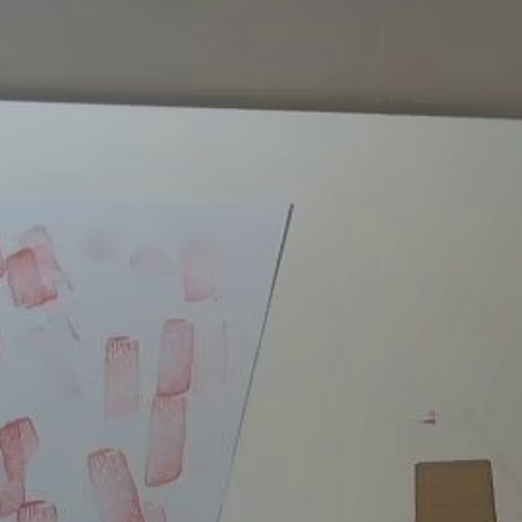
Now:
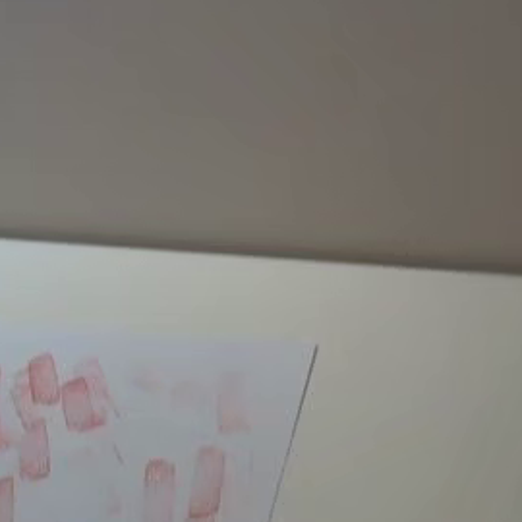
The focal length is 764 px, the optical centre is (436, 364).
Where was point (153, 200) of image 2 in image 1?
[97, 46]
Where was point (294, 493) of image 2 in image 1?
[274, 367]
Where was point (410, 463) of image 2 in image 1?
[402, 328]
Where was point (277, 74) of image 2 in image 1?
out of view
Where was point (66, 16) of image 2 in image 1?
out of view
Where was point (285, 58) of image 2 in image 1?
out of view
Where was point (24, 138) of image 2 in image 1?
out of view
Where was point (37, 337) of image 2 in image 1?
out of view
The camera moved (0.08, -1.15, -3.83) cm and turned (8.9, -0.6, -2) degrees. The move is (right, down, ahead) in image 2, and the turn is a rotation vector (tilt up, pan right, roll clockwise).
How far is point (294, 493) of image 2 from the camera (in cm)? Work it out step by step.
In image 1: (274, 367)
Lens distortion: small
With the camera's turn undone = (274, 367) rotated by (-8.9, 0.6, 2) degrees = (278, 481)
Shift in x = 278 - 294 = -16 px
Pixels from centre = 278 - 436 = -158 px
Depth = (focal length × move right - pixels from centre × move ahead) / shift = (764 × 0.08 - (-158) × (-3.83)) / (-16) = (61.12 - 605.14) / (-16) = -544.02 / (-16) = 34.0 cm
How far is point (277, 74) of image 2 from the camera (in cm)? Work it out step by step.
In image 1: out of view, so can't triangulate
Depth ≈ 42.7 cm
